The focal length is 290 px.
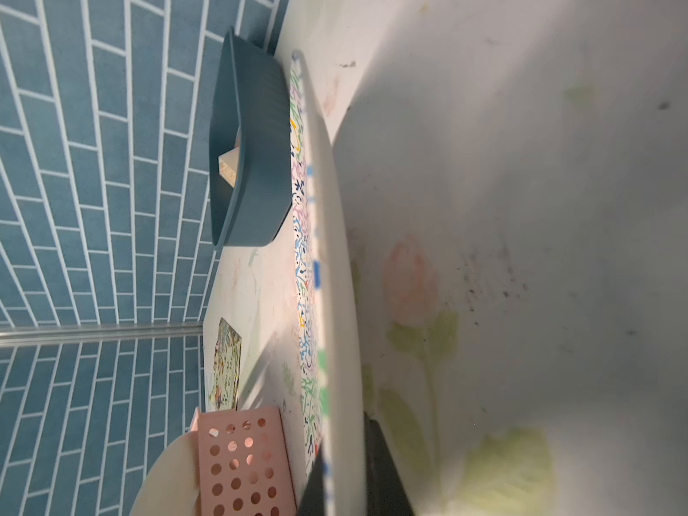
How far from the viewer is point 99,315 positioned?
2.560 ft

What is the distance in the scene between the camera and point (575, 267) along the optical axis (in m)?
0.101

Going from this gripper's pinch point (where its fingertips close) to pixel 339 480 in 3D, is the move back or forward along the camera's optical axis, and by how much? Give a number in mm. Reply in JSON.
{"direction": "back", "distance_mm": 36}

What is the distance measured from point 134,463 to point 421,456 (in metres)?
0.851

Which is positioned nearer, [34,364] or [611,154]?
[611,154]

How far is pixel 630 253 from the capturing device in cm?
9.0

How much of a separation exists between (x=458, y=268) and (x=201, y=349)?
962mm

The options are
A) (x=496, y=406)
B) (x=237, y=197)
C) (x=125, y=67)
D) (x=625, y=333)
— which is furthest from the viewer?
(x=125, y=67)

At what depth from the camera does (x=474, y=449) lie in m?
0.127

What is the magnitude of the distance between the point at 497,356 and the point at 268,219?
0.893 feet

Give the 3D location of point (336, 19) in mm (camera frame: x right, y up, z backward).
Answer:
(-6, 201, -268)

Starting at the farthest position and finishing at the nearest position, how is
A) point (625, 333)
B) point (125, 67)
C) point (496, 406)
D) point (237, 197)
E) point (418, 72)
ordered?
point (125, 67) > point (237, 197) > point (418, 72) > point (496, 406) > point (625, 333)

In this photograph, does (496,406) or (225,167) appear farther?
(225,167)

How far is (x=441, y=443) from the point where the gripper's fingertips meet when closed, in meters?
0.074

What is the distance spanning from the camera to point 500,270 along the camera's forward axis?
124mm

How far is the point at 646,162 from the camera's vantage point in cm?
8.9

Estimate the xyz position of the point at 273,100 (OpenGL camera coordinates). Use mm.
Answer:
(-78, 164, -330)

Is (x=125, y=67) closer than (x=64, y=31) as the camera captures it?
No

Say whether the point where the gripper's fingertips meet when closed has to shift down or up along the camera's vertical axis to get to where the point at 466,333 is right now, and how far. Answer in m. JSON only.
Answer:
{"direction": "up", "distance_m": 0.021}

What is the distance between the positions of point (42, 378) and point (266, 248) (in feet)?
2.478

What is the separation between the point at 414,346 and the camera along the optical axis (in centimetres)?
16.0

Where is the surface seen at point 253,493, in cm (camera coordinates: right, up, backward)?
(-8.4, -20.6, -26.4)

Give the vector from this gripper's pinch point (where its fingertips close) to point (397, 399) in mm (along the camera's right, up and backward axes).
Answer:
(31, -24, -75)

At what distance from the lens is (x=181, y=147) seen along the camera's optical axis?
51.8 centimetres

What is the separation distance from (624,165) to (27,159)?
69.6cm

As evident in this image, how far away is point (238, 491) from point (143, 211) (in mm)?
535

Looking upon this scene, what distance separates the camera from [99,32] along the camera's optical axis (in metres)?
0.378
